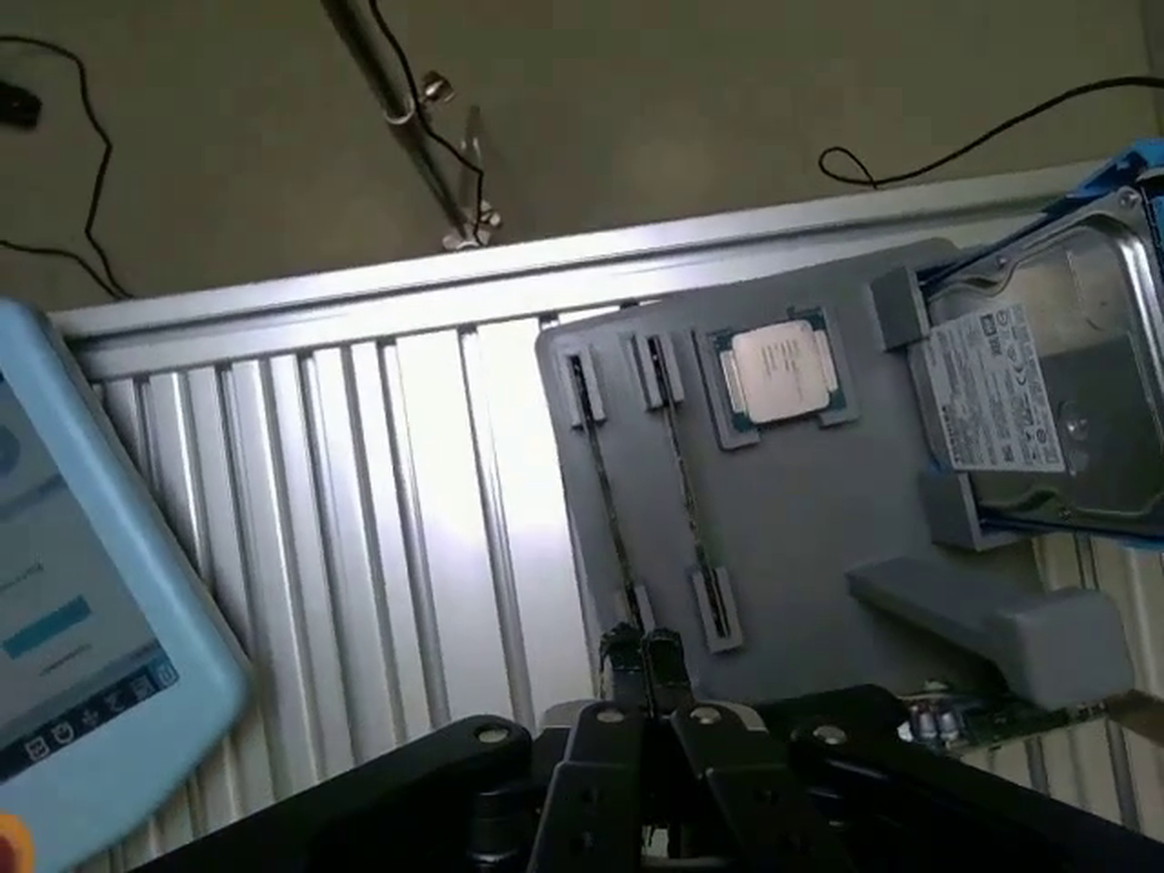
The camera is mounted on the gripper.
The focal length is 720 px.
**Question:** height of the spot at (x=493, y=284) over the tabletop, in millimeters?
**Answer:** 0 mm.

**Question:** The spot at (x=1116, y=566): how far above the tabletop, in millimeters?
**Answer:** 0 mm.

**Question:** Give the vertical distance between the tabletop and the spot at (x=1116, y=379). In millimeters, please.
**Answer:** 136 mm.

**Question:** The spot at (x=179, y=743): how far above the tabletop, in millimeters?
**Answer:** 37 mm.

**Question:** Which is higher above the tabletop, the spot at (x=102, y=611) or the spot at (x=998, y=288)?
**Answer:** The spot at (x=998, y=288).

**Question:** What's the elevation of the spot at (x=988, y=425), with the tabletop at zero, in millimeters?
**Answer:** 69 mm.

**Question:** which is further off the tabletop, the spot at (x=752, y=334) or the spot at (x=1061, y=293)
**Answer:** The spot at (x=1061, y=293).

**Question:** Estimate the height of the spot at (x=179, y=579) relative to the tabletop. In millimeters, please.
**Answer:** 36 mm.

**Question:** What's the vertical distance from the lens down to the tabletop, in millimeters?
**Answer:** 339 mm.

